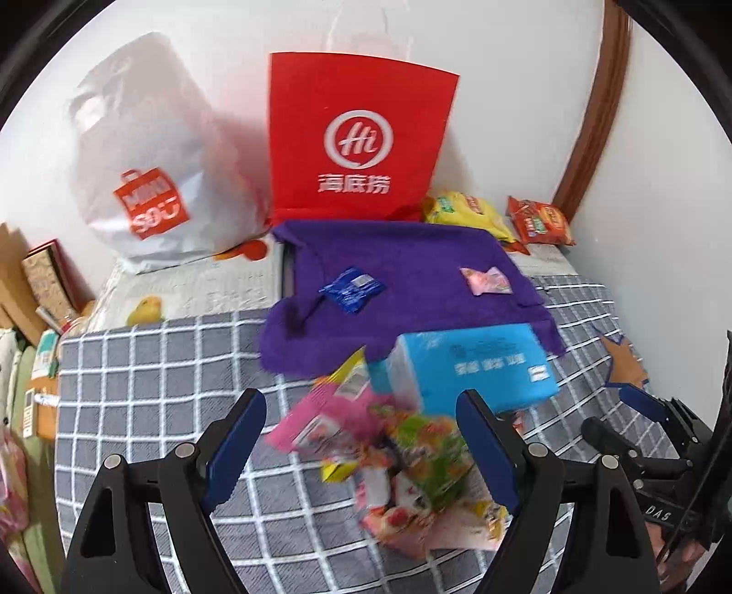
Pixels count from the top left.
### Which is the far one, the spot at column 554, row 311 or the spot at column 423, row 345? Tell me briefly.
the spot at column 554, row 311

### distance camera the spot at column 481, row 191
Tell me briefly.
It's about 54.3 cm away.

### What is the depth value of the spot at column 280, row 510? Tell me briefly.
Estimated at 18.1 cm.

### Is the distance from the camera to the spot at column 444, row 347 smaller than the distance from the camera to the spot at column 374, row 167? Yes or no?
yes

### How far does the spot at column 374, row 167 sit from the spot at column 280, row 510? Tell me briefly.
~40.0 cm

